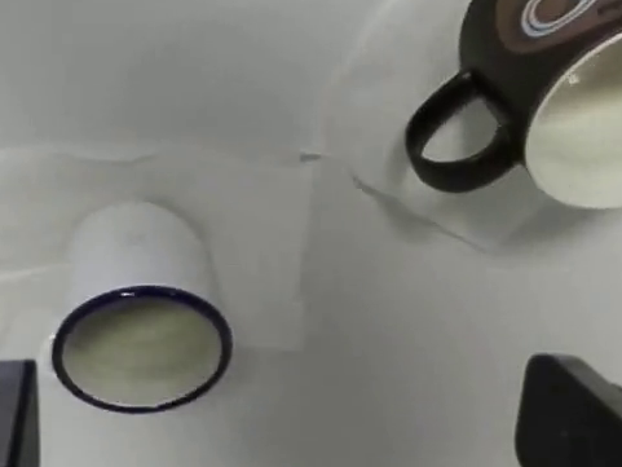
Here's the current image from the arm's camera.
How far off is the spot at pixel 29,13 from the dark mug near 561,9 (mm)?

225

Is the spot at pixel 180,142 farther from the camera than the spot at pixel 576,325, or is it the other way around?

spot at pixel 576,325

Which has the larger distance to the camera, the spot at pixel 489,49 or the spot at pixel 181,446?

spot at pixel 181,446

Could you check if the dark mug near 561,9 is closer to the camera than 200 mm?

No.

Depth estimate for the spot at pixel 349,1, please. Measure in mm.

432

quick q: the spot at pixel 29,13 under 900 mm from the cam?

Yes.

How much distance lies between the spot at pixel 576,325 and the spot at pixel 180,142, point to point (mm)?

294

